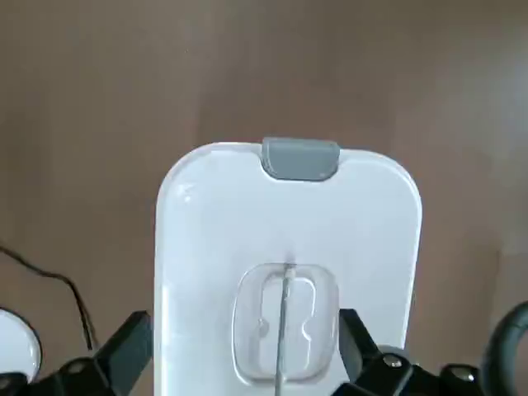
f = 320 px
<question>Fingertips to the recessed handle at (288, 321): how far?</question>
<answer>Around 0.153 m to the recessed handle at (288, 321).</answer>
